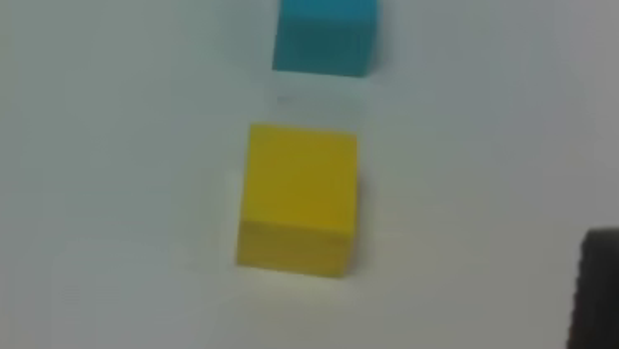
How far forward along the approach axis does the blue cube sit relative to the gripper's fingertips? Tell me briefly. 276 millimeters or so.
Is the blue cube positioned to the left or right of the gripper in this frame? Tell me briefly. Pretty sure it's right.
